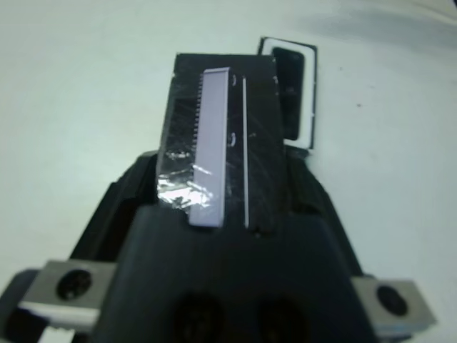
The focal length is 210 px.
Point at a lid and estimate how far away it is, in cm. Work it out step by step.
Pixel: (222, 153)
Edge pixels: (162, 141), (283, 143)
Apparent size = √((283 − 162)² + (143 − 141)²) = 121 px
Real size ≈ 5.2 cm
Depth = focal length × real size / apparent size = 210 × 5.2 / 121 = 9.0 cm
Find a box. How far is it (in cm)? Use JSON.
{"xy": [293, 89], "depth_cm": 16.2}
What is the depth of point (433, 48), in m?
0.223
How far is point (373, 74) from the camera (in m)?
0.202
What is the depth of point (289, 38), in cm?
22.1
